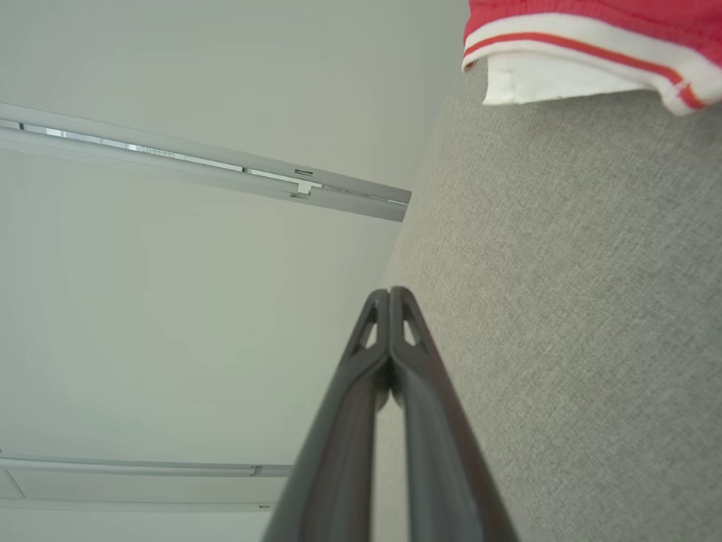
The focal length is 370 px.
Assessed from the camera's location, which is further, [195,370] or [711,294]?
[195,370]

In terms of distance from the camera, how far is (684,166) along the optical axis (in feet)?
0.415

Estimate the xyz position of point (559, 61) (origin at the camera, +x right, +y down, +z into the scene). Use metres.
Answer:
(0.085, -0.090, 0.153)

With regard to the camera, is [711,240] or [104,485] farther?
[104,485]

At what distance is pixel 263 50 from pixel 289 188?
0.746 feet

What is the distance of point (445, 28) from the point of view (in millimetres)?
611

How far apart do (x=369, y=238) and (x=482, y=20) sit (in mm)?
629

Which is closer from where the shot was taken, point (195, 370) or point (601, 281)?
point (601, 281)

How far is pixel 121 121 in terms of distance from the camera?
0.619 metres

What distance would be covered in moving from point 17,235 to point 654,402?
949 mm

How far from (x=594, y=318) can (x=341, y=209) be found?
63.3 cm

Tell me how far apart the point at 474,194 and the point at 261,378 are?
86.0 centimetres

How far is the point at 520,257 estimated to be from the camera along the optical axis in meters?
0.207

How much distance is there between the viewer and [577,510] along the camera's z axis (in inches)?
6.05

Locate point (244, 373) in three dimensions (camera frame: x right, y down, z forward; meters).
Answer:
(-0.295, 0.262, 0.965)

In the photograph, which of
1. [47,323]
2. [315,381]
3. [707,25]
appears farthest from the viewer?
[315,381]

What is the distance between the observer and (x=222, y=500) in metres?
1.243

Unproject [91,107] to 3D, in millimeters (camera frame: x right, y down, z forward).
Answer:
(-434, -264, 602)

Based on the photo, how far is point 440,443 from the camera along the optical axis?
0.199 feet

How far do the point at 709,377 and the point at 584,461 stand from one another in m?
0.064

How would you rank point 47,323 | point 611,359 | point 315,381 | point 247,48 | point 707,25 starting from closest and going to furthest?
point 707,25 → point 611,359 → point 247,48 → point 47,323 → point 315,381

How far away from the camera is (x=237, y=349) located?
91.6 cm

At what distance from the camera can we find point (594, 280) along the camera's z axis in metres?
0.158
